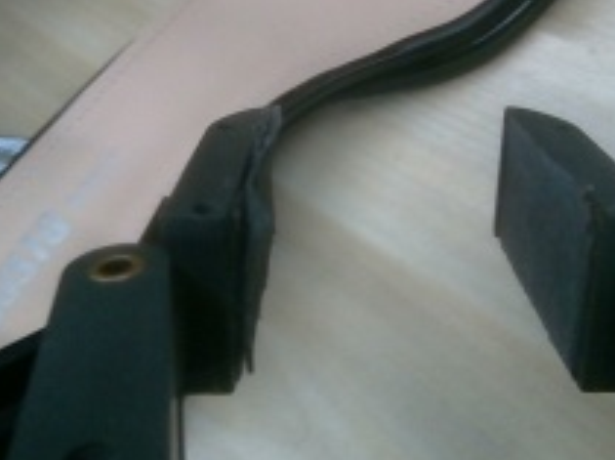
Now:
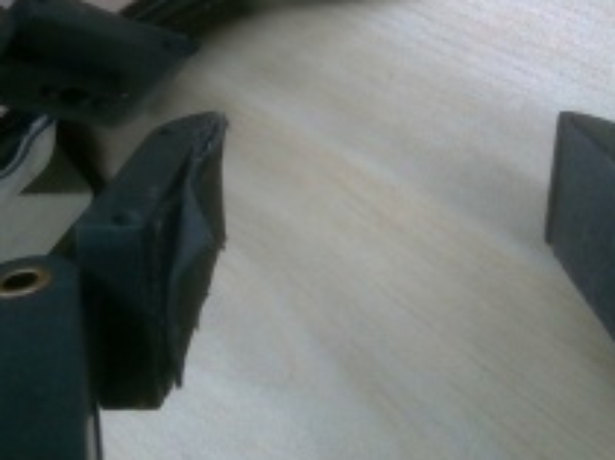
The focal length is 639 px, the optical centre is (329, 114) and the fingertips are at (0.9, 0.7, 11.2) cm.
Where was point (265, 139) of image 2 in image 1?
[315, 232]
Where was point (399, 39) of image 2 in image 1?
[434, 139]
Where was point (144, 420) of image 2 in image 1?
out of view
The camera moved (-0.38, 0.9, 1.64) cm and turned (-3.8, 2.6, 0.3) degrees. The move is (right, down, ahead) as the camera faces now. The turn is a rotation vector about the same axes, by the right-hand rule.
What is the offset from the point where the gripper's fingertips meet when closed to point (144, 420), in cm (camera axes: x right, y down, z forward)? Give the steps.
In image 1: out of view, so can't triangulate
Estimated depth ≈ 14.7 cm
Right of the camera = (x − centre x) × depth / focal length = (144 − 329) × 14.7 / 639 = -4.3 cm
Down from the camera = (y − centre y) × depth / focal length = (420 − 114) × 14.7 / 639 = 7.0 cm
From the fingertips = (right, down, depth) − fingertips = (-4.3, 7.0, 14.7) − (0.9, 0.7, 11.2) = (-5.2, 6.3, 3.5) cm
Would the fingertips close on that exact spot? no
